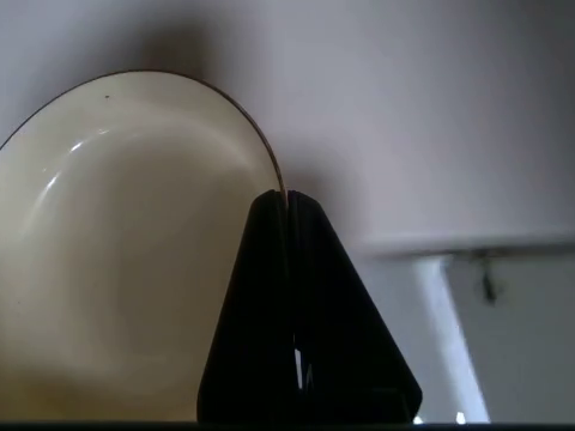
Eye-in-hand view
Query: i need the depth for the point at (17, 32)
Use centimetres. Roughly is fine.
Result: 21
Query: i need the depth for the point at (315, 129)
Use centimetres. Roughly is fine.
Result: 20
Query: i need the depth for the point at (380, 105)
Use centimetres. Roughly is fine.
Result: 19
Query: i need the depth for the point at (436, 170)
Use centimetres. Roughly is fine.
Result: 19
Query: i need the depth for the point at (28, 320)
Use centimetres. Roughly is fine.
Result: 15
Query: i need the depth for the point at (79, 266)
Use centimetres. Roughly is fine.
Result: 16
